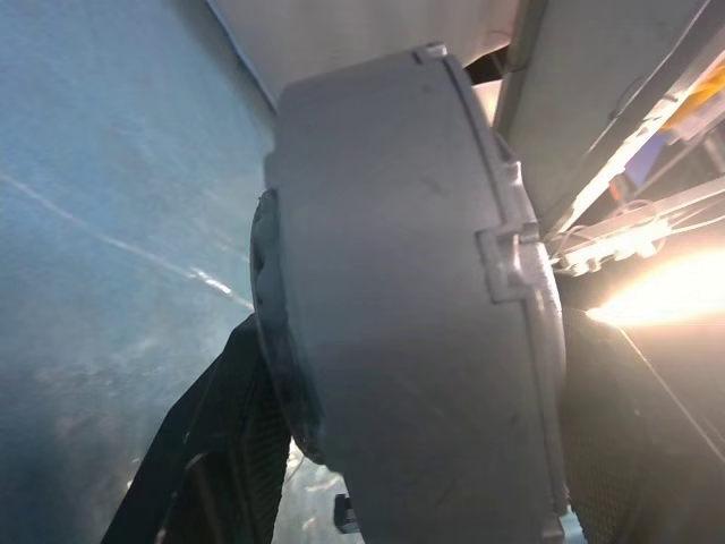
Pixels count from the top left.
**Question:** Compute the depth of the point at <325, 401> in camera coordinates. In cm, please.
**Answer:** It's roughly 6.3cm from the lens.

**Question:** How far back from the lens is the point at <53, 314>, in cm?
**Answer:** Roughly 13.8cm.

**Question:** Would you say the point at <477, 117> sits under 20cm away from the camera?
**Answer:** yes

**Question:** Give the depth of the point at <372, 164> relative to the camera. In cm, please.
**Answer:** Depth: 6.8cm.

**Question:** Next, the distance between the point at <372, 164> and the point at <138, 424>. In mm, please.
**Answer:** I get 137mm.

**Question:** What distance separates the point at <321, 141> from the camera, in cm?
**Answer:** It's about 7.2cm away.

